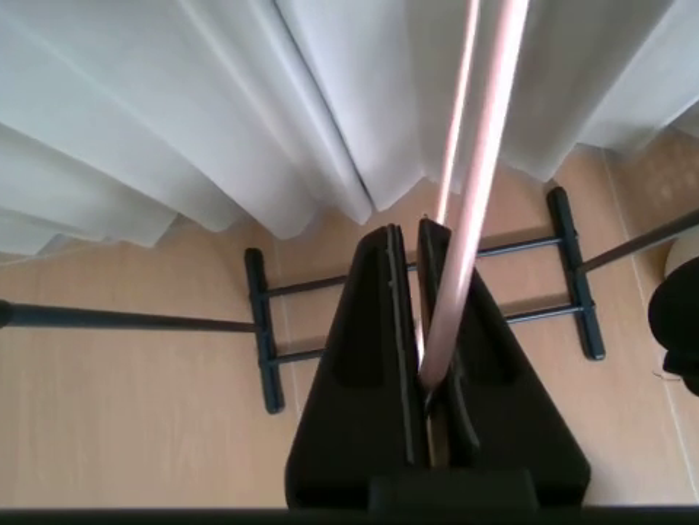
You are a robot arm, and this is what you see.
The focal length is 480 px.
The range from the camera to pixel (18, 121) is 55.1 centimeters.
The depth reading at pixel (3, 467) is 122.5 centimeters.
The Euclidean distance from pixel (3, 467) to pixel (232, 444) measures 59.5 centimeters.
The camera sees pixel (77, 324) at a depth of 53.2 centimeters.
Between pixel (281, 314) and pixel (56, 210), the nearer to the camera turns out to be pixel (56, 210).
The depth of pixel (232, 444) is 114.7 centimeters.
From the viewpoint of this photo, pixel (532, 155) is 102.2 centimeters away.
